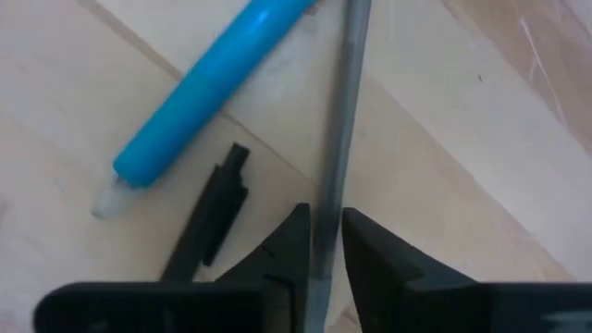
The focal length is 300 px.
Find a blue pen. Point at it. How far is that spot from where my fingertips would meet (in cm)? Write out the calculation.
Where the fingertips would meet: pixel (325, 219), depth ≈ 10.9 cm
Blue pen: pixel (260, 27), depth ≈ 7.9 cm
Forward = object depth - fingertip depth = 7.9 - 10.9 = -3.0 cm
Right of the fingertips ≈ -2.0 cm
Down from the fingertips ≈ -5.6 cm
Total distance = sqrt(forward^2 + right^2 + down^2) = sqrt((-3.0)^2 + (-2.0)^2 + (-5.6)^2) = 6.7 cm
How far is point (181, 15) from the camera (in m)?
0.08
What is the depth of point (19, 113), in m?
0.07
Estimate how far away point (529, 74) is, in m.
0.11
